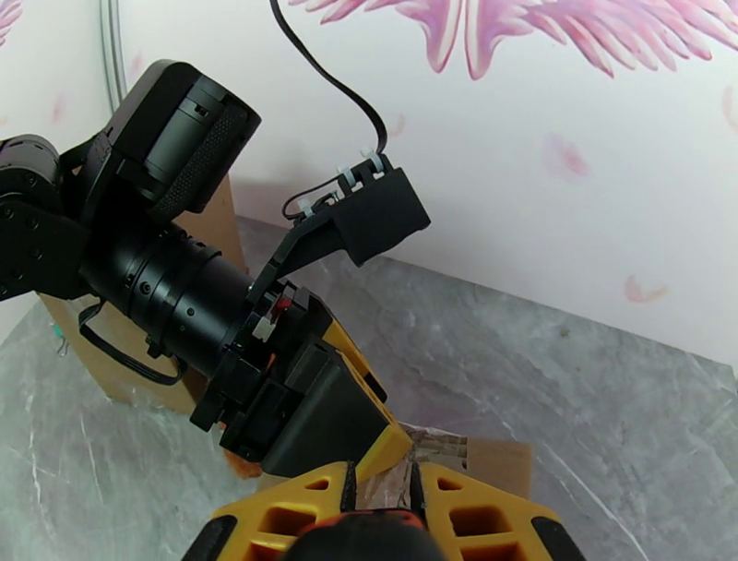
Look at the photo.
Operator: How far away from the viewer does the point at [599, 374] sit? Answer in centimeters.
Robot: From the lens, the point at [599, 374] is about 40.5cm away.
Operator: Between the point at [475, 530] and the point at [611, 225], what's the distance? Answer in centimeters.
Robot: Between the point at [475, 530] and the point at [611, 225], the distance is 42.1cm.
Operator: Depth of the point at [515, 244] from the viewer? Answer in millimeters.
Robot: The point at [515, 244] appears at a camera distance of 456mm.
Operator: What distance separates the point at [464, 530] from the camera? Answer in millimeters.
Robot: Relative to the camera, the point at [464, 530] sits at a depth of 69mm.
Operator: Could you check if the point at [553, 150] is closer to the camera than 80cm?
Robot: Yes.
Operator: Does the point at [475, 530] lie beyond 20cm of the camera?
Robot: No.
